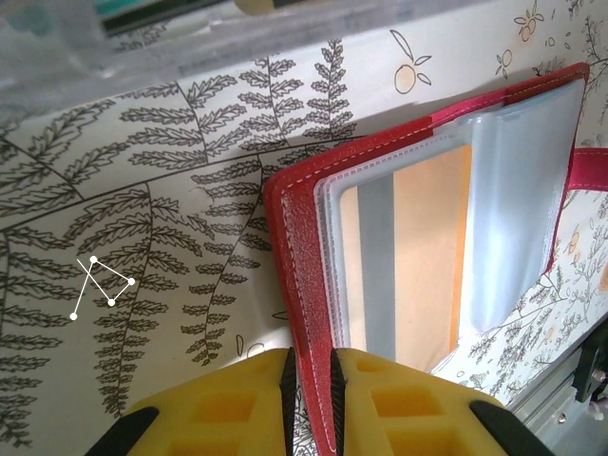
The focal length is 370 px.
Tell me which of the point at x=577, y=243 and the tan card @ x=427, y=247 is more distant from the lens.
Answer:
The point at x=577, y=243.
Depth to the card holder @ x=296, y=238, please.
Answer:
8.8 centimetres.
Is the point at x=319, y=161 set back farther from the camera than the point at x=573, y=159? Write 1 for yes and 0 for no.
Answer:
0
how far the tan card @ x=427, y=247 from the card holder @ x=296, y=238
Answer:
4.9 centimetres.
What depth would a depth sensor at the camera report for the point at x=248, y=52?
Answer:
7.7 centimetres.
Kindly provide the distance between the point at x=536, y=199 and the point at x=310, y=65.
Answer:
11.7 centimetres.
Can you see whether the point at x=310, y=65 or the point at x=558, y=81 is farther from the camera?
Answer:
The point at x=558, y=81.
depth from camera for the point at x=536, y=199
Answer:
15.1 centimetres.
